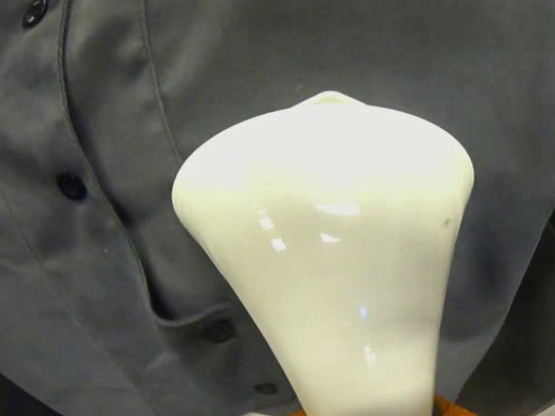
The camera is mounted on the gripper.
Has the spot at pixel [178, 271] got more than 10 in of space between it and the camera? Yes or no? no
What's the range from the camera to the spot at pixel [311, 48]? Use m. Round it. Roughly 0.11 m.
